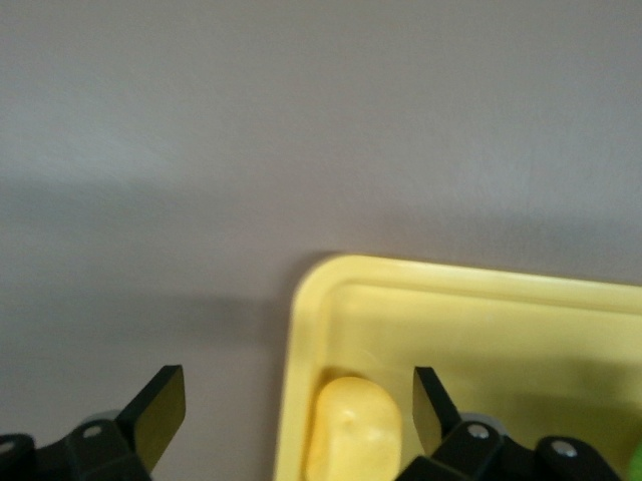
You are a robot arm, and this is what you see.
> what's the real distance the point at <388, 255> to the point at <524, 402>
5.6 in
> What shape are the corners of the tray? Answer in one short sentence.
The visible corner of the tray is rounded.
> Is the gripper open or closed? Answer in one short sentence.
The gripper is open.
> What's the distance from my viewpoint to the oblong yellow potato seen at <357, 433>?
9.4 in
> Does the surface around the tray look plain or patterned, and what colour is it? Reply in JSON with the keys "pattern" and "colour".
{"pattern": "plain", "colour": "grey"}
